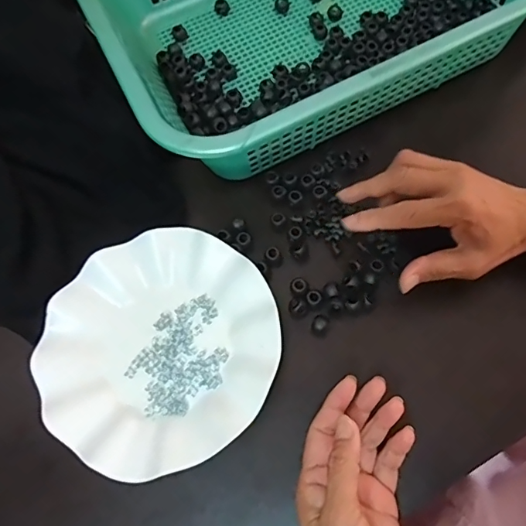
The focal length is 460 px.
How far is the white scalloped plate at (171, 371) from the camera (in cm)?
36.6
